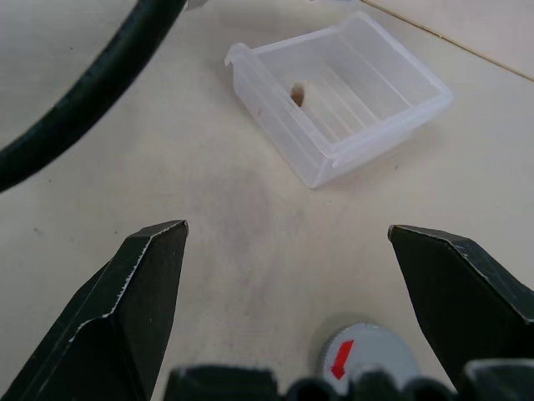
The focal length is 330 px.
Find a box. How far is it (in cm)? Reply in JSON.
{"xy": [358, 100], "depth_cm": 24.3}
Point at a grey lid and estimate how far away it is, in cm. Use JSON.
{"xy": [367, 355], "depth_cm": 15.8}
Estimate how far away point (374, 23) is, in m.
0.22
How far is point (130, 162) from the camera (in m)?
0.19
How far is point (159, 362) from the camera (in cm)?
7.6
